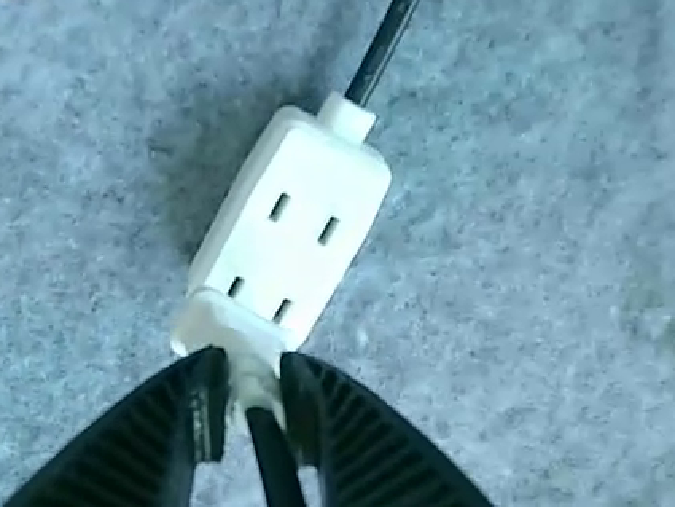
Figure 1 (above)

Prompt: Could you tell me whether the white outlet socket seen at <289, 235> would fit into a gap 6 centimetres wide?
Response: yes

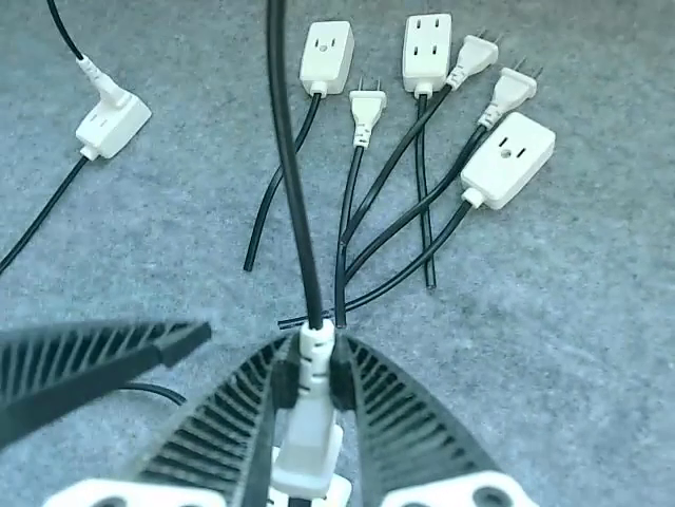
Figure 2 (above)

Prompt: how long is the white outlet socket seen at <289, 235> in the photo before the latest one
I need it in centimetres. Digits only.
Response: 4.8

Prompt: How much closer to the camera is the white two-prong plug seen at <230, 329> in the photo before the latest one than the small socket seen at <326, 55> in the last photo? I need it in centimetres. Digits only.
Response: 17.4

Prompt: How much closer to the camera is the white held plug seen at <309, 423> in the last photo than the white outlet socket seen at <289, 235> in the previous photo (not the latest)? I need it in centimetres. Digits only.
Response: 2.3

